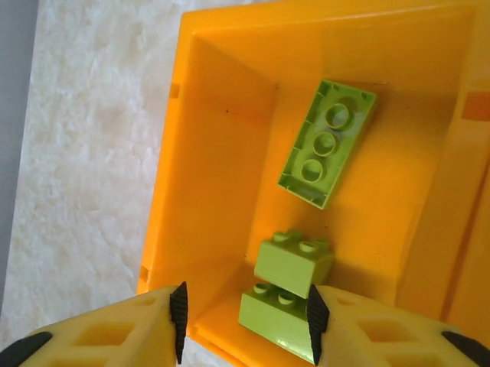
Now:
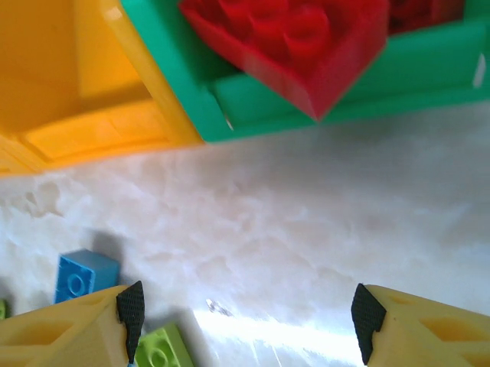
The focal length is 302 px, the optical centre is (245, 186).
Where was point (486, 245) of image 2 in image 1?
out of view
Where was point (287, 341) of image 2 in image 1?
out of view
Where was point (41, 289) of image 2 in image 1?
out of view
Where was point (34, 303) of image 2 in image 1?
out of view
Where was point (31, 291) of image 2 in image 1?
out of view
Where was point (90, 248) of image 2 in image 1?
out of view
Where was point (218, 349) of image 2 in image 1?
out of view
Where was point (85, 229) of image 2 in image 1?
out of view
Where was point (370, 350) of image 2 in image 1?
on the gripper
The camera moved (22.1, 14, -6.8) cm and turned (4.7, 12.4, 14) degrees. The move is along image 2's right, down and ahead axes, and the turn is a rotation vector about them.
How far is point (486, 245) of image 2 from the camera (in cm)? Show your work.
Same point in image 1: out of view, so can't triangulate
Depth: about 12.6 cm
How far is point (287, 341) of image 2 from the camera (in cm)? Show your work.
Same point in image 1: out of view, so can't triangulate
Depth: about 15.9 cm
